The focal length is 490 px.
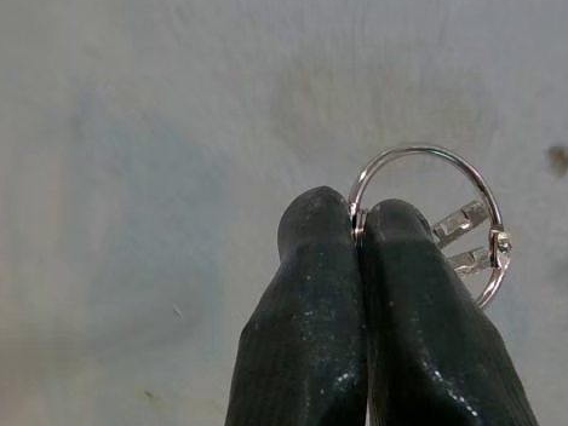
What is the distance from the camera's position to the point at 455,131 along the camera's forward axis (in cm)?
15.8

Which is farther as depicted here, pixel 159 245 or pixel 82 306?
pixel 82 306

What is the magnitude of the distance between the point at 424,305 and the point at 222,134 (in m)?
0.158

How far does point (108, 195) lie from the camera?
0.253 meters

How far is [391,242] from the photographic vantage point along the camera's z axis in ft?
0.256

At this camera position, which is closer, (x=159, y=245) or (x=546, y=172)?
(x=546, y=172)

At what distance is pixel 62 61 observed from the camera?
0.820 ft

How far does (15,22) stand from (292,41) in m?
0.172

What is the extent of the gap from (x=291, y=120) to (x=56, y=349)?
0.221 m

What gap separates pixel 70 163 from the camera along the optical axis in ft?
0.862

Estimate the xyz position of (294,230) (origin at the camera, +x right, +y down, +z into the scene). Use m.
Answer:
(0.002, 0.003, 0.085)

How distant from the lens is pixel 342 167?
18.3 cm

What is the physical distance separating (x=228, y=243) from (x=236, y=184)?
0.028m

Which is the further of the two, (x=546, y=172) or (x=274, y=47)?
(x=274, y=47)

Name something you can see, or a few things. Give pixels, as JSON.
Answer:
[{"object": "key ring", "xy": [430, 217]}]

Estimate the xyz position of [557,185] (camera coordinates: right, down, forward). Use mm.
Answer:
(85, -8, 146)

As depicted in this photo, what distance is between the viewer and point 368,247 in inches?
3.27

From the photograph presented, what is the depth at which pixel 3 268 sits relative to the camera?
32.3cm
